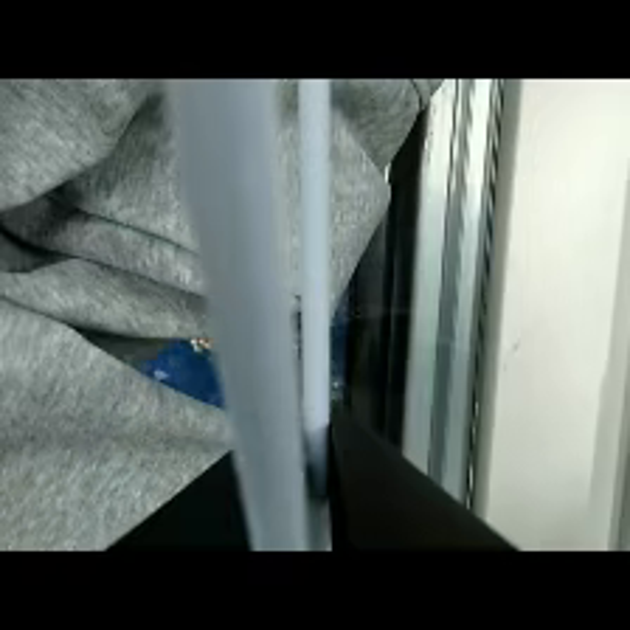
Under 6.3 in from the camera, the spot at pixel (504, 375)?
No
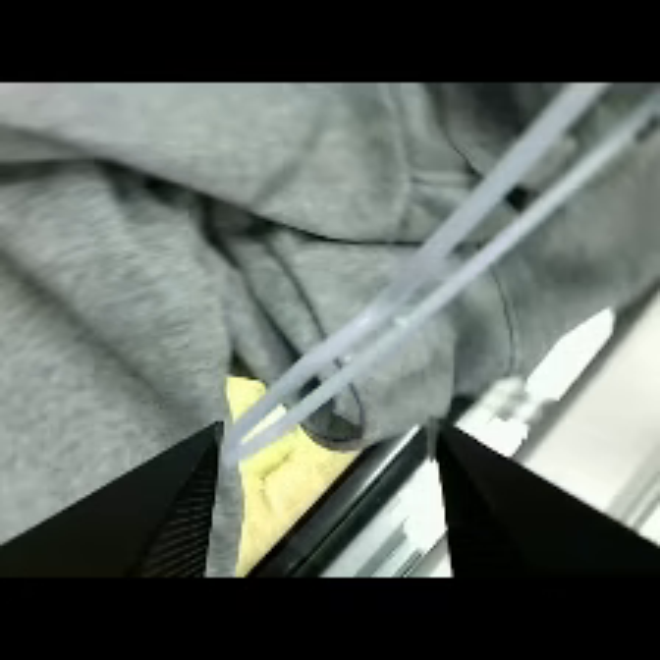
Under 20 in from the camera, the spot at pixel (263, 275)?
Yes
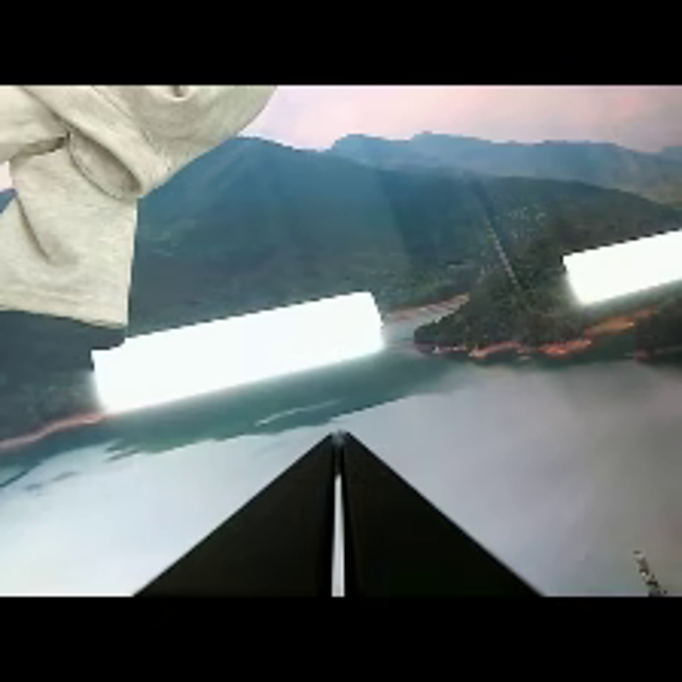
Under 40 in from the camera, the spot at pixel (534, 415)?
Yes
